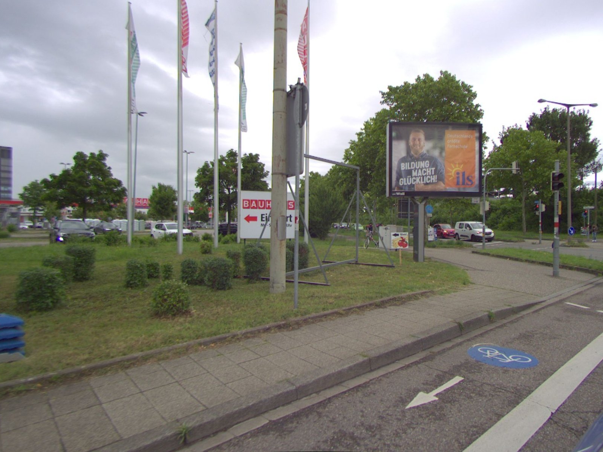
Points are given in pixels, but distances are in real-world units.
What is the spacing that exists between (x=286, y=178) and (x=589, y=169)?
5590 cm

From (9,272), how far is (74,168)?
30532mm

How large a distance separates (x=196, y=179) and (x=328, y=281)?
24027 millimetres

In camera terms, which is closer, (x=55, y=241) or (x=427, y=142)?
(x=427, y=142)

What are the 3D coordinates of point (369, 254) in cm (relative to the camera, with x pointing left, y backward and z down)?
(-261, -1406, 106)

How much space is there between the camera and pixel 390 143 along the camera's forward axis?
1438cm

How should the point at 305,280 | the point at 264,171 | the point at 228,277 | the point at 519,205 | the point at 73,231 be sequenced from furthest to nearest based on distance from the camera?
1. the point at 519,205
2. the point at 264,171
3. the point at 73,231
4. the point at 228,277
5. the point at 305,280

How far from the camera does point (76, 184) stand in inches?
1479

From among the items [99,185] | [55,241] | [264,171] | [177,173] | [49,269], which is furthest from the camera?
[99,185]

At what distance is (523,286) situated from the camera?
29.4ft

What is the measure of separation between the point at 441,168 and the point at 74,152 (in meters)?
34.0

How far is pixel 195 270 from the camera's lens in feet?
27.7

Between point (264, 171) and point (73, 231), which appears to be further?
point (264, 171)

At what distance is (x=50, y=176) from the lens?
34.4 meters

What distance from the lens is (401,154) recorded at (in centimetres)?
1443

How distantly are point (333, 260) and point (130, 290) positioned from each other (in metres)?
6.44

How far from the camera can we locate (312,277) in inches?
366

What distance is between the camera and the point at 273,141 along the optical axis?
23.4ft

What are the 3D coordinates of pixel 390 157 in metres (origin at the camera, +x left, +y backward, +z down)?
(-3.48, -14.42, -2.57)

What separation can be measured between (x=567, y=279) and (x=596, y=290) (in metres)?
1.76

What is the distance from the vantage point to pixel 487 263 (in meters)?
13.8

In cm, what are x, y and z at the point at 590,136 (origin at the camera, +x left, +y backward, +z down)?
(-3782, -4712, -1127)

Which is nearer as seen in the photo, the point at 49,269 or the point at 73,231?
the point at 49,269
